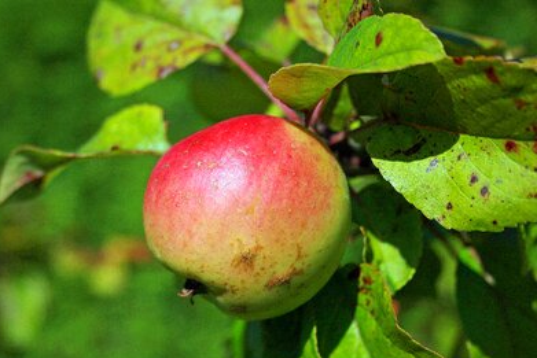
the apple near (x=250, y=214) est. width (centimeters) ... 6.4
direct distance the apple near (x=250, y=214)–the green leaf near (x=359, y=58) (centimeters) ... 5.9
